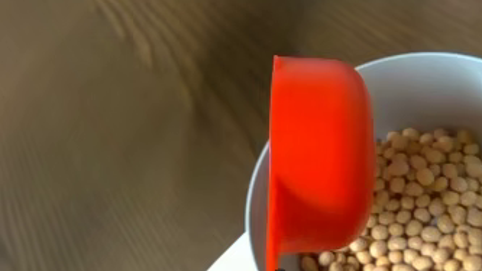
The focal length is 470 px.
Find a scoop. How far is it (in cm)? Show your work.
Location: (322, 139)
Opposite edges: (269, 177), (372, 181)
Apparent size = √((372 − 269)² + (181 − 177)²) = 103 px
True size ≈ 2.9 cm
Depth = focal length × true size ÷ apparent size = 470 × 2.9 ÷ 103 = 13.2 cm
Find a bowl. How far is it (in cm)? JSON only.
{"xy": [434, 90], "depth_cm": 19.3}
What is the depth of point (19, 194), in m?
0.401
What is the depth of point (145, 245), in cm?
31.6
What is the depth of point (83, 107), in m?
0.416
